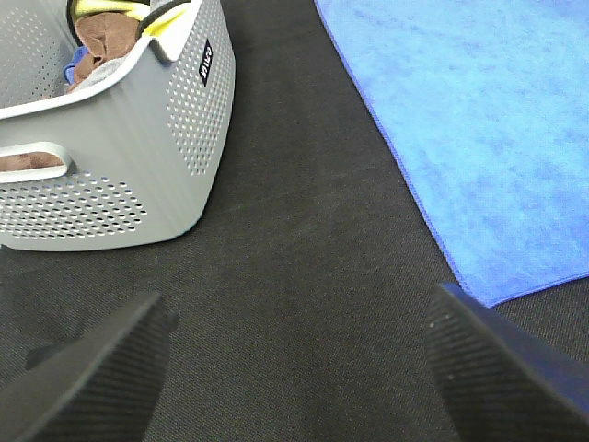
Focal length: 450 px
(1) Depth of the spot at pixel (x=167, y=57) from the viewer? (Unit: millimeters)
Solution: 370
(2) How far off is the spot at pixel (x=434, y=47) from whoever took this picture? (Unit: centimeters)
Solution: 58.8
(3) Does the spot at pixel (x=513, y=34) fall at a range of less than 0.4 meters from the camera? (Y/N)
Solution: N
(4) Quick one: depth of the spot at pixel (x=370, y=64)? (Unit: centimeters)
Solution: 58.8
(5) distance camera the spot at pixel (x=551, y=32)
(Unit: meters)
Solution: 0.568
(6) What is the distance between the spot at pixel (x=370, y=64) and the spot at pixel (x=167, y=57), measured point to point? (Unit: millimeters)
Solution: 302
